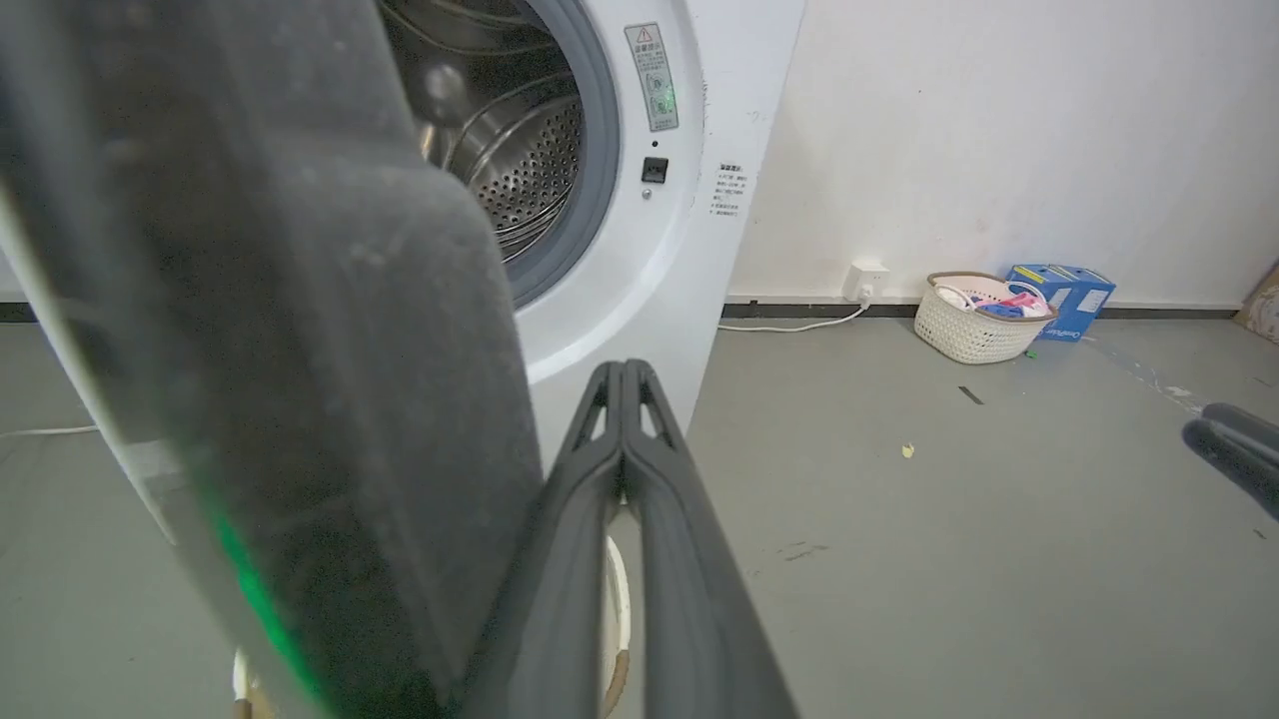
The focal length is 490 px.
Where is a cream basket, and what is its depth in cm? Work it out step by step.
Location: (984, 330)
Endpoints: (921, 301), (1035, 337)
Size in the image = sqrt((1035 - 921)**2 + (337 - 301)**2) = 120 px
Physical size ~ 28.2 cm
Depth = focal length * physical size / size in the image = 490 * 28.2 / 120 = 115.2 cm
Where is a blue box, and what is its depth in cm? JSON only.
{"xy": [1063, 289], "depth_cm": 121.9}
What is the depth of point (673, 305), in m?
0.50
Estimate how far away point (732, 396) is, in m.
0.96
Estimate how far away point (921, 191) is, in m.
1.12
